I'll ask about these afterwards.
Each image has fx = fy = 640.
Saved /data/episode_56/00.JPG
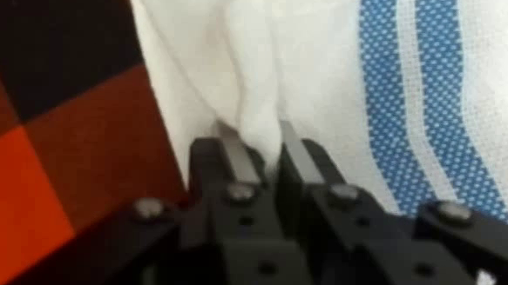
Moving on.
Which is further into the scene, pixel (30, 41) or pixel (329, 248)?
Pixel (30, 41)
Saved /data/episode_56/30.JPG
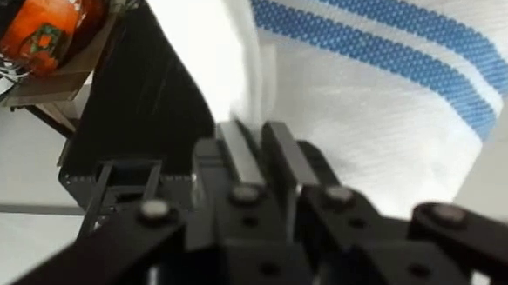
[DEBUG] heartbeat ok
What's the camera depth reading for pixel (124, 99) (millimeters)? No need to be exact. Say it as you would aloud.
One thousand five hundred six millimetres
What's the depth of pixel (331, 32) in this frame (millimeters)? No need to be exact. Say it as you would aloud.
Two hundred millimetres
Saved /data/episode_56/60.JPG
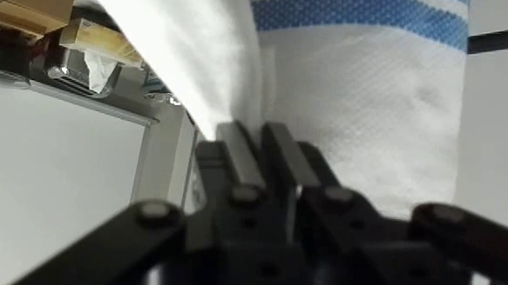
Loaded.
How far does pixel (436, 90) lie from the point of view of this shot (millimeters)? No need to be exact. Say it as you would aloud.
Two hundred ten millimetres
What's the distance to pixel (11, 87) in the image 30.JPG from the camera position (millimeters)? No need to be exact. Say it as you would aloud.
Two thousand sixty-seven millimetres
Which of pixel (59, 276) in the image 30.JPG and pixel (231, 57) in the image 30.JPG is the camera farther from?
Pixel (231, 57) in the image 30.JPG
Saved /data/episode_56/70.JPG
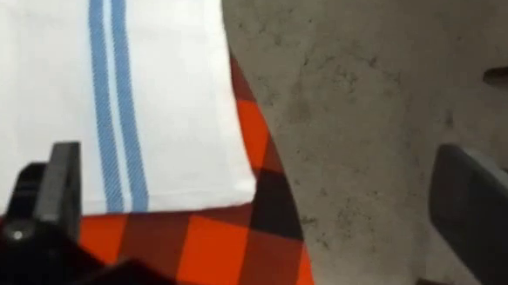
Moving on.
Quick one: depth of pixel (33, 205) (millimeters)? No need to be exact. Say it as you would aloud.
One hundred twenty-nine millimetres
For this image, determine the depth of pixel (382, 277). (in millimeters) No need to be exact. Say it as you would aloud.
One thousand four hundred twenty-six millimetres
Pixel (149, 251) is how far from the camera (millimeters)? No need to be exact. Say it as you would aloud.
Three hundred eighty-three millimetres
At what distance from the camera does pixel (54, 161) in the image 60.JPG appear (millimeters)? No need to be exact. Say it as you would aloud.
Two thousand one hundred seventy-three millimetres
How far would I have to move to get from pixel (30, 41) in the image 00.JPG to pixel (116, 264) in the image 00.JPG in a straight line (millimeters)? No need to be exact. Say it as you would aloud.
Eighty-two millimetres
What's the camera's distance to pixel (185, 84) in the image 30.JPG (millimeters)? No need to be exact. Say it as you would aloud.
One thousand four hundred fifty-one millimetres
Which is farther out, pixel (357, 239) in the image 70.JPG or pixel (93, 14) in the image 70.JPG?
Pixel (357, 239) in the image 70.JPG
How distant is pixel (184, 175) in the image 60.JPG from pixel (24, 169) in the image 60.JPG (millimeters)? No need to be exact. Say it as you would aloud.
Five hundred seventy-three millimetres
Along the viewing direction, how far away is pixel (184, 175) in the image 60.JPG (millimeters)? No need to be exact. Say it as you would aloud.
Two thousand three hundred thirty-two millimetres
